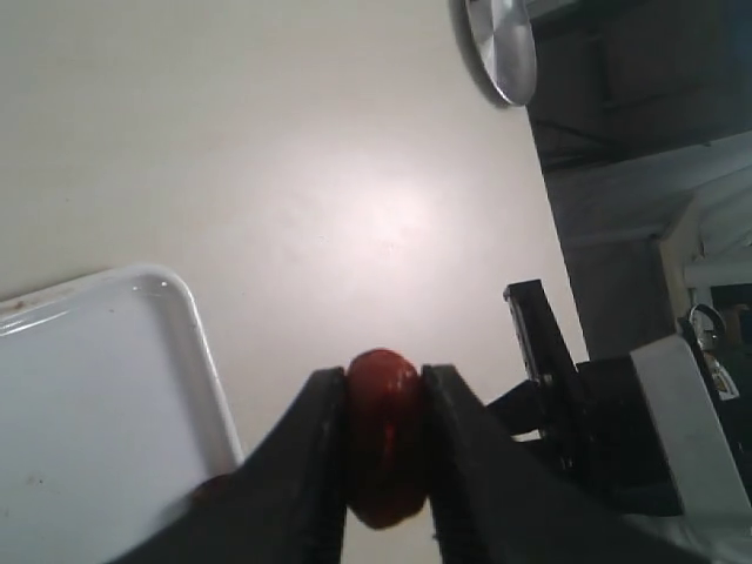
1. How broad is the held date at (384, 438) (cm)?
I'd say 1.4 cm.
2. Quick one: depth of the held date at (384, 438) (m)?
The depth is 0.103 m.
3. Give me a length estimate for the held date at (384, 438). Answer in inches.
About 1.3 in.
